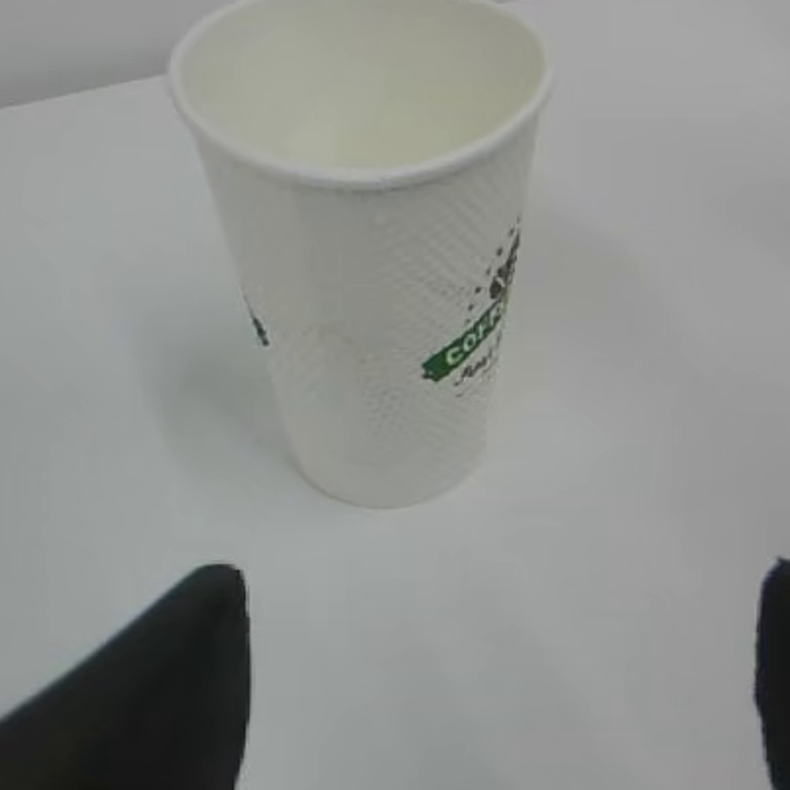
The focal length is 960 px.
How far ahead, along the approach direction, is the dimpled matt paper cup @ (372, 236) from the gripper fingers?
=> 84 mm
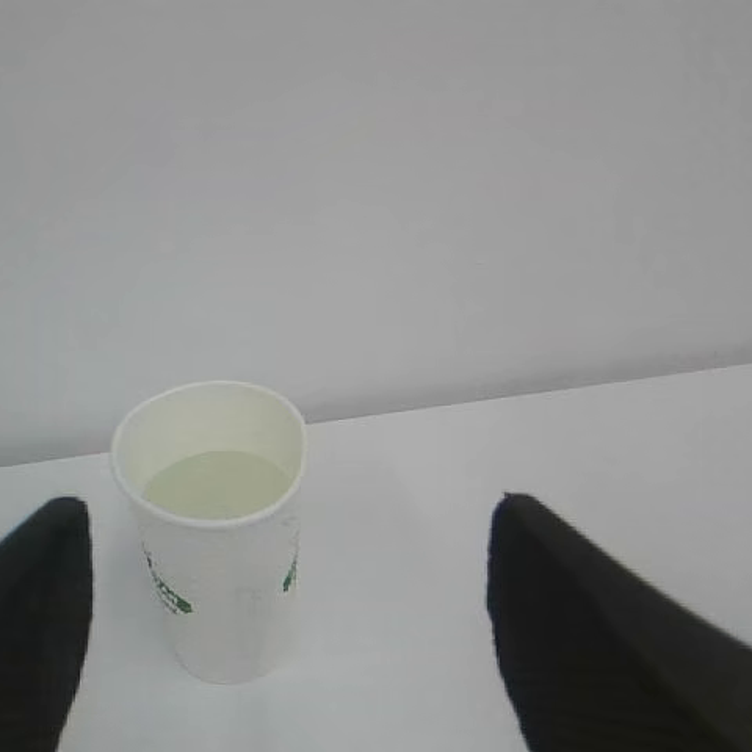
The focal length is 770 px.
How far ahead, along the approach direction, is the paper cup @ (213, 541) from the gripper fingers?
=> 136 mm
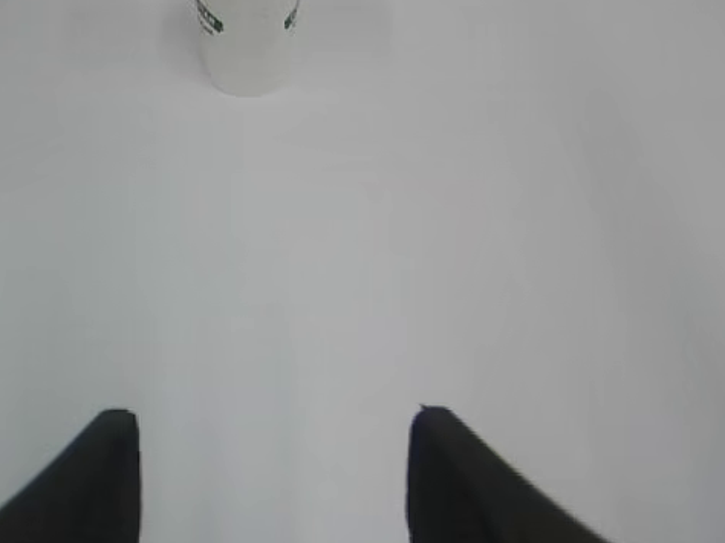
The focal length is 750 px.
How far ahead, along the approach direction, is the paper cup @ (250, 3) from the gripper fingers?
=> 370 mm
